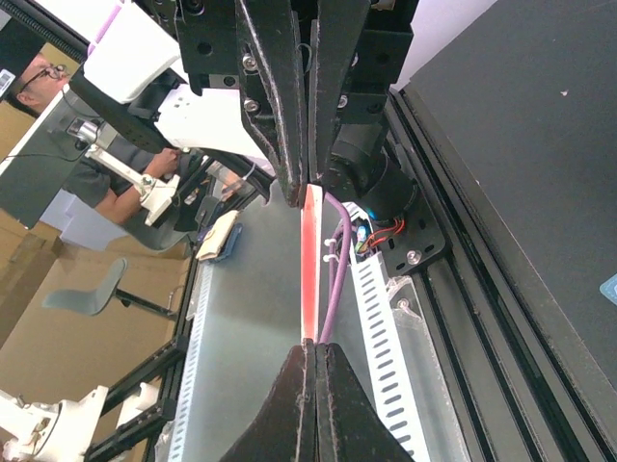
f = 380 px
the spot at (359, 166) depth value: 14.0 in.
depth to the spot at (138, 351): 104.4 in.
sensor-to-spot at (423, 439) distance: 11.6 in.
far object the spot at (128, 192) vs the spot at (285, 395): The spot at (128, 192).
